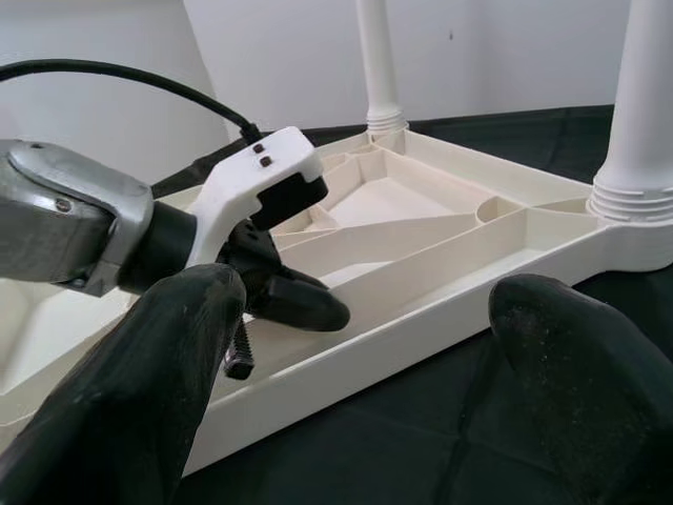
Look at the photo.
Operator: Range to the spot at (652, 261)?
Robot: 0.257 metres
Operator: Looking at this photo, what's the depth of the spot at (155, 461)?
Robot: 0.061 metres
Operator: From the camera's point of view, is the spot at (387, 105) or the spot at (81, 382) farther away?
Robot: the spot at (387, 105)
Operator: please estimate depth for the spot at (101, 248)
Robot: 0.192 metres
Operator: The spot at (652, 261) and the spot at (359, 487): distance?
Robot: 0.217 metres
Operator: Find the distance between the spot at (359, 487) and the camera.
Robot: 0.195 metres
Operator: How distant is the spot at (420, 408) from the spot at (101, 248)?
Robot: 0.175 metres
